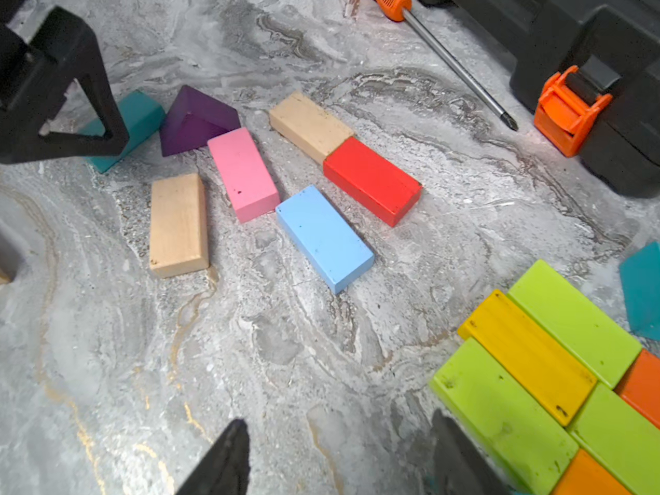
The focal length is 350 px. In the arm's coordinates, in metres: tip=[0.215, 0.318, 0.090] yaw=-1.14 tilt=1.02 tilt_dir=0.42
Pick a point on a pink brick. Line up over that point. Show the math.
Pink brick: pixel (242, 173)
Where the gripper would land: (341, 453)
Error right in the image: about -0.066 m
Error up in the image: about 0.144 m
Image right, in the arm's axes = (cos(yaw), sin(yaw)) = (cos(-1.14), sin(-1.14)) = (0.418, -0.909)
Image up, in the arm's axes = (-sin(yaw), cos(yaw)) = (0.909, 0.418)
Move = error right * image right + error up * image up = -0.066 * (0.418, -0.909) + 0.144 * (0.909, 0.418) = (0.103, 0.120) m
Target = tip + move = (0.215, 0.318) + (0.103, 0.120) = (0.318, 0.438) m
Length of the move = sqrt(0.103^2 + 0.120^2) = 0.158 m
Lined up before the move (within 0.02 m)? 0.158 >= 0.02, so no
